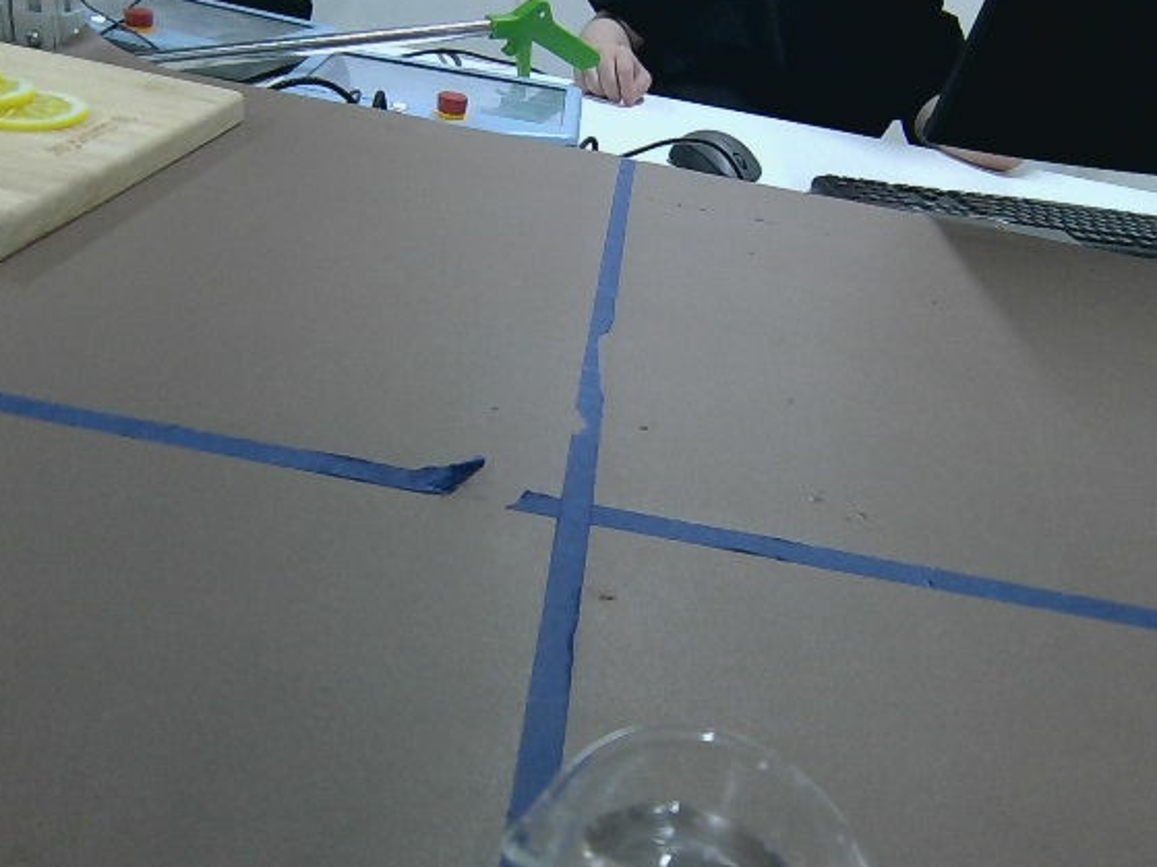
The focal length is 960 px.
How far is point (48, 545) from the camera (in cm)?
25.2
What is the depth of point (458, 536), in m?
0.283
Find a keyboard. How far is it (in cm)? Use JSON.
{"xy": [1133, 232], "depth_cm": 102.3}
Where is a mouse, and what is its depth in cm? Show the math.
Position in the image: (723, 158)
Edge pixels: (673, 144), (756, 160)
Size in the image = √((756 - 673)² + (160 - 144)²) = 85 px
Physical size ≈ 8.9 cm
Distance = focal length × physical size / size in the image = 960 × 8.9 / 85 = 100.5 cm
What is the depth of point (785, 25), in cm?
133.5
